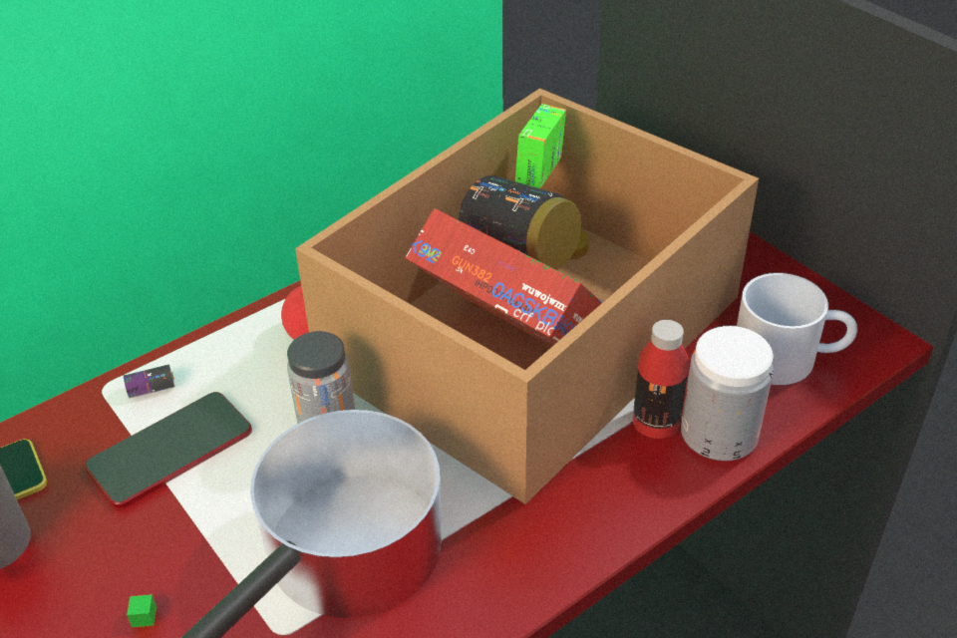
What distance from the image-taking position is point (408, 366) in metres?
1.12

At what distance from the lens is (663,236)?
1342mm

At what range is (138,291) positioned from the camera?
5.044 ft

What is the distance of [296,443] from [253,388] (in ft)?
0.60

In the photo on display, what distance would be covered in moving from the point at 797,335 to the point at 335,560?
0.54m

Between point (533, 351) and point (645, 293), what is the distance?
0.634 feet

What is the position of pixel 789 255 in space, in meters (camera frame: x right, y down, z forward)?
(0.383, -0.078, 1.389)

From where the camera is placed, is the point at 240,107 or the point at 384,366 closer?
the point at 384,366

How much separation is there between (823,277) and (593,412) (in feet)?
1.30

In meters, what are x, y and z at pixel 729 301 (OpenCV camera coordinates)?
(0.292, -0.020, 1.314)

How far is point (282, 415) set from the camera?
1.20m

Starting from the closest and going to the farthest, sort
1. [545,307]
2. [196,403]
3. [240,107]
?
1. [545,307]
2. [196,403]
3. [240,107]

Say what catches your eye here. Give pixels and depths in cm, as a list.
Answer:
- jar (523,218): 121.4 cm
- mug (791,309): 125.9 cm

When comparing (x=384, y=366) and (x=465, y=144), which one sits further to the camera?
(x=465, y=144)

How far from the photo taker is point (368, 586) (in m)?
0.99

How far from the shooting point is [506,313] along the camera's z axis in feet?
3.70

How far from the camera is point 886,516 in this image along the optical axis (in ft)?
4.82

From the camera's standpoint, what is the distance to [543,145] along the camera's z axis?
49.32 inches
